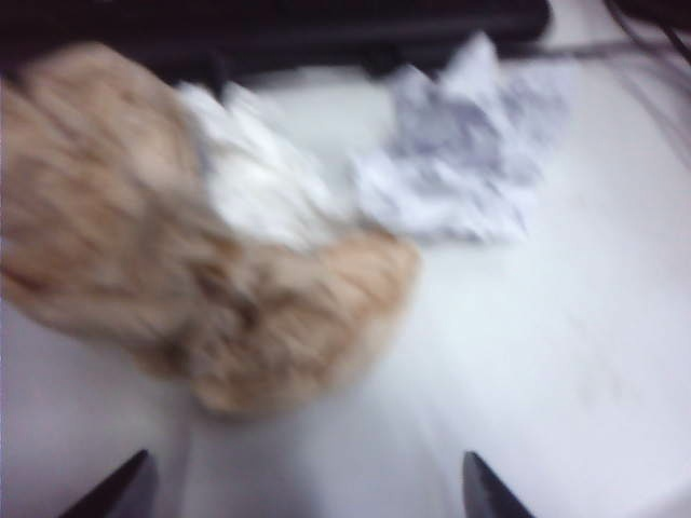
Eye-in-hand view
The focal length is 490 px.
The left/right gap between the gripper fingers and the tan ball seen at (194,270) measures 2.4 cm to the left.
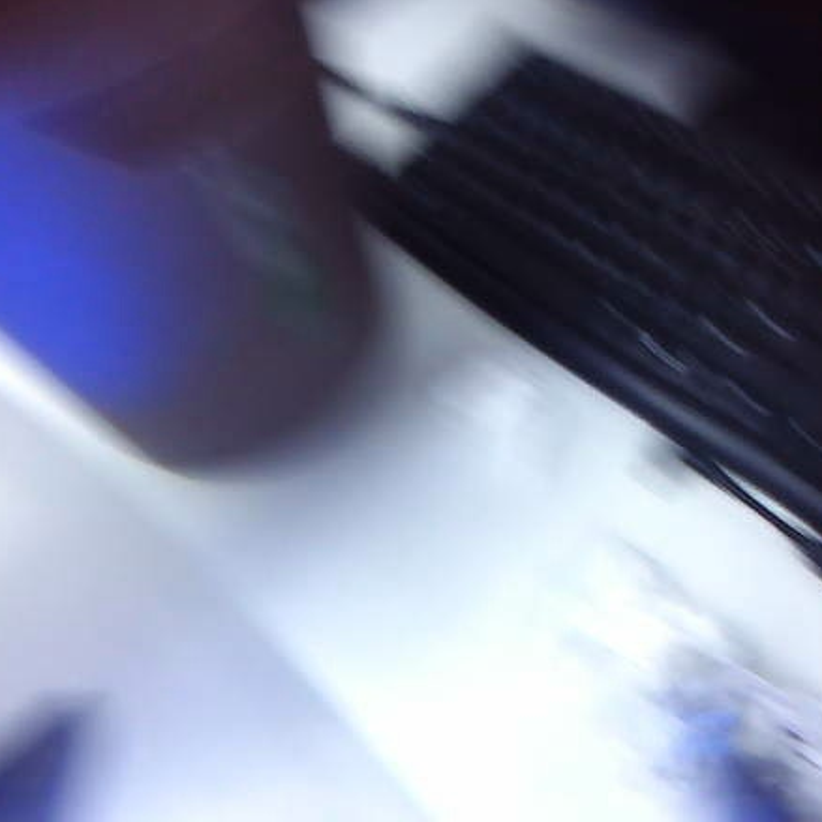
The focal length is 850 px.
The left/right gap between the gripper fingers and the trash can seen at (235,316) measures 8.2 cm to the left.
